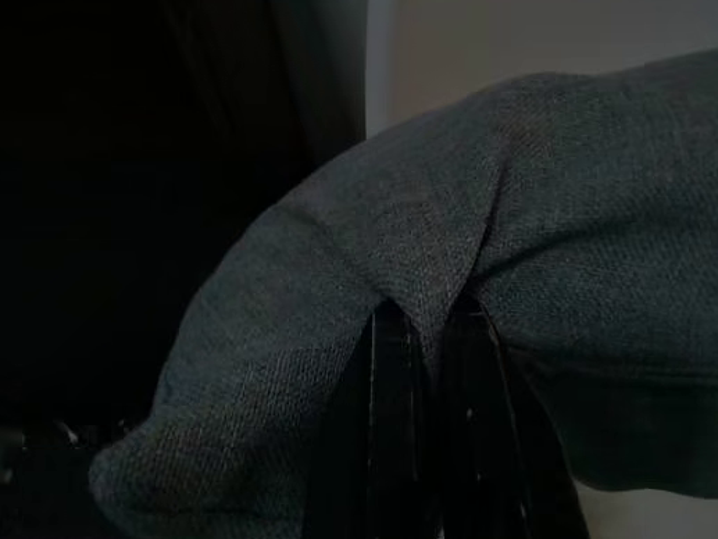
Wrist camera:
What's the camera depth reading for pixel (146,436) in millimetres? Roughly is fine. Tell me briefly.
That's 91 mm.
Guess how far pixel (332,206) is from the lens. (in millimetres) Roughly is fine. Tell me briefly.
Somewhere near 121 mm.
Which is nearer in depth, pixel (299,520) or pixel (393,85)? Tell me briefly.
I'd say pixel (299,520).
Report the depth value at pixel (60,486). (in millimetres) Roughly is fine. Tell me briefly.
Approximately 771 mm.
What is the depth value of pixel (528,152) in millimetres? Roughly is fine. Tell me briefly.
I'd estimate 113 mm.
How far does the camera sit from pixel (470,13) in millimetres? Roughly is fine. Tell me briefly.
Somewhere near 370 mm.
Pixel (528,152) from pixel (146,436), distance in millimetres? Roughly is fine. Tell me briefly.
88 mm or so.
